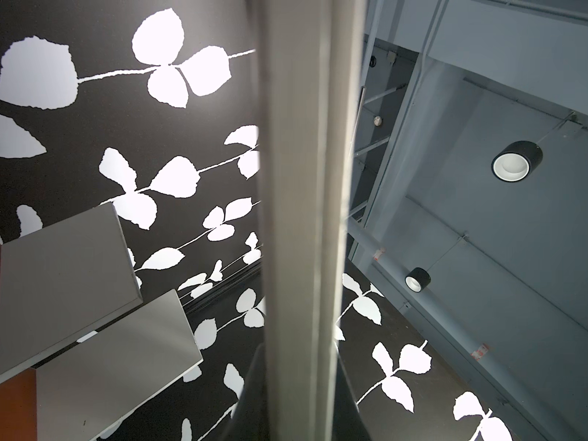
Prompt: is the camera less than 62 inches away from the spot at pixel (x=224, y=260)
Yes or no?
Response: yes

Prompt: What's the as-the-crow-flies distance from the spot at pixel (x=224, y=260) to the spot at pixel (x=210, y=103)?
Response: approximately 49.3 centimeters

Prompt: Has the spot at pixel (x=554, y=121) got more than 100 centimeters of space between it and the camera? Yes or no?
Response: yes

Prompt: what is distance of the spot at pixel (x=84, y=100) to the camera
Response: approximately 36.3 centimeters

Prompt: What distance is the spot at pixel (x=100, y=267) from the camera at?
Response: approximately 25.4 centimeters

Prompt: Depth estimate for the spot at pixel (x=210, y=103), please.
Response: approximately 47.8 centimeters

